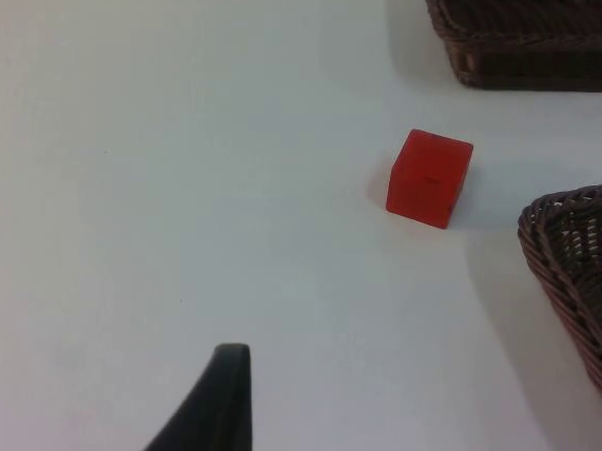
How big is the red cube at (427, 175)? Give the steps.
Physical size ~ 6.6 cm
Opposite edges: (413, 218), (440, 136)
Size in the image = sqrt((440 - 413)**2 + (218 - 136)**2) = 86 px
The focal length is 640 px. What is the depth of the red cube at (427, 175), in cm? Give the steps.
Depth = focal length * physical size / size in the image = 640 * 6.6 / 86 = 49.1 cm
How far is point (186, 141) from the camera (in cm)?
57.4
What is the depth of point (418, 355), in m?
0.43
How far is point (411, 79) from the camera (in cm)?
61.8
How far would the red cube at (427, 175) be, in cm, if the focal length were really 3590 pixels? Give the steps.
Depth = focal length * physical size / size in the image = 3590 * 6.6 / 86 = 275.5 cm
